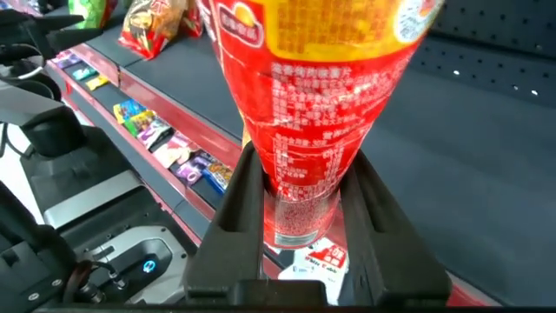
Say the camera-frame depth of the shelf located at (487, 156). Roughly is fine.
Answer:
33 cm
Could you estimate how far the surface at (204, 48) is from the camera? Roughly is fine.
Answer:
62 cm
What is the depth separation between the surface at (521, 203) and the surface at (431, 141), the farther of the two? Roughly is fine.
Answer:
7 cm
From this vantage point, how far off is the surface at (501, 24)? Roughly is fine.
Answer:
36 cm
